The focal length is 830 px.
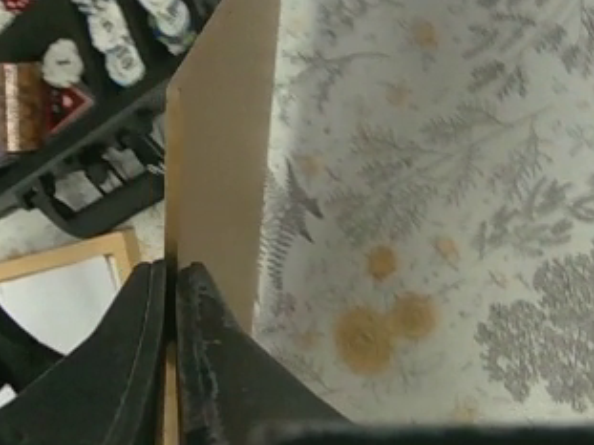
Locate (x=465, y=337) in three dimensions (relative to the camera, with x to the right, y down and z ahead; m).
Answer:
(0.099, 0.069, 0.525)

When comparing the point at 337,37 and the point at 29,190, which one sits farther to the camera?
the point at 29,190

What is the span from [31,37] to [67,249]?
0.187 metres

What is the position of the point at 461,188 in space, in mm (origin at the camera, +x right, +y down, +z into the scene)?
(96, -21, 514)

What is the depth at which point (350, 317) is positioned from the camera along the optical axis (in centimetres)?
56.6

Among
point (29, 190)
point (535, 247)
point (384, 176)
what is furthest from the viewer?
point (29, 190)

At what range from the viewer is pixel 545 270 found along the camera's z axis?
494mm

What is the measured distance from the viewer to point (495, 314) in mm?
513

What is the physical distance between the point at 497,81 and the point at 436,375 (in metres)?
0.185

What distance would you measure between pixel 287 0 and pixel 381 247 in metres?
0.177

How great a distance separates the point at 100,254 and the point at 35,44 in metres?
0.182

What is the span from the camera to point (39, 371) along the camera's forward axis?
0.441m

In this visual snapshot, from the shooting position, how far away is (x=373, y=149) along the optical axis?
21.32 inches

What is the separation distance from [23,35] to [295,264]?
0.930ft

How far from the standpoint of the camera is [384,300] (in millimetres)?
551

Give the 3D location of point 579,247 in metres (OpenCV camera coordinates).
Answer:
(0.153, 0.013, 0.483)

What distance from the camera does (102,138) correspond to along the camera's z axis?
2.004ft

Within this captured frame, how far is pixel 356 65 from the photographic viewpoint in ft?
1.768

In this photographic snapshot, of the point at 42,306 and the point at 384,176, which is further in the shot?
the point at 42,306

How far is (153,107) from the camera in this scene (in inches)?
23.36

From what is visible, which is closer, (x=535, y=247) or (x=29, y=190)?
(x=535, y=247)

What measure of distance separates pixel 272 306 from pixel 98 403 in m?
0.521

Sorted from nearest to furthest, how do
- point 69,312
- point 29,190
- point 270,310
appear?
1. point 270,310
2. point 29,190
3. point 69,312
